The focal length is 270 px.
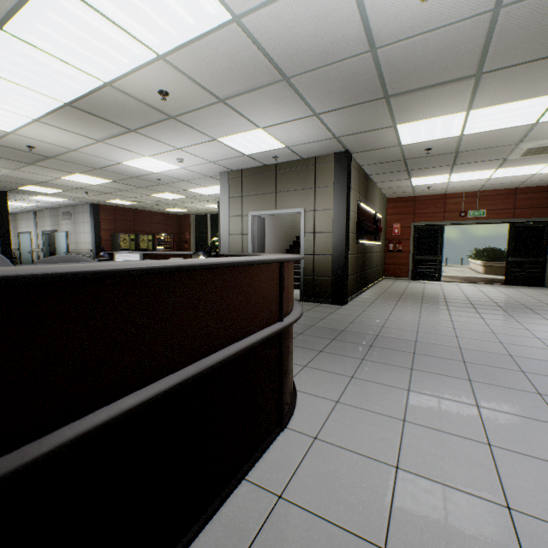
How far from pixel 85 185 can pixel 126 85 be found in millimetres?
7079

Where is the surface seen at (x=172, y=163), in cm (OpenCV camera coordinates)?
(-244, -267, 660)

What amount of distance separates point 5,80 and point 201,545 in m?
5.12

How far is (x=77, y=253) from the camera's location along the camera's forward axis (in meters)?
13.7

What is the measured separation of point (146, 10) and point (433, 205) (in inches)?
422

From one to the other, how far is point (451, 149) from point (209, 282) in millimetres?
6451

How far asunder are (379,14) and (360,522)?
3.63 metres

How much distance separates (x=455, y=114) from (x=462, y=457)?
4.63m

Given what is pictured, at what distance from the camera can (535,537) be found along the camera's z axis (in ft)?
3.95

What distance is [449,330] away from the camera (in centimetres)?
423

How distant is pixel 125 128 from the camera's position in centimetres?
470

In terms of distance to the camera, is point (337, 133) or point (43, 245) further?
point (43, 245)

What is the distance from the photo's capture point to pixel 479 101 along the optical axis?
12.4 ft

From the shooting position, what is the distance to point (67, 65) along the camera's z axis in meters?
3.07

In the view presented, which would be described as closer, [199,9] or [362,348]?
[199,9]

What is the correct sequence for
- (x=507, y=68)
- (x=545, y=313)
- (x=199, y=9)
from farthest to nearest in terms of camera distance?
(x=545, y=313) > (x=507, y=68) > (x=199, y=9)

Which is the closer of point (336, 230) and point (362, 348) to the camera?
point (362, 348)

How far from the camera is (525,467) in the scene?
1.59m

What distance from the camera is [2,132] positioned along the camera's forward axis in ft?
16.0

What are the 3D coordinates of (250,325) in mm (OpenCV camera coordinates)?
(-130, 286, 1514)

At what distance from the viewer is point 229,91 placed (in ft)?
11.7

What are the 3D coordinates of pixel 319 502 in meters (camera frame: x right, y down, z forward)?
(0.23, 1.14, 1.37)

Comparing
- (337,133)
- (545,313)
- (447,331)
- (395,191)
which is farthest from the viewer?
(395,191)
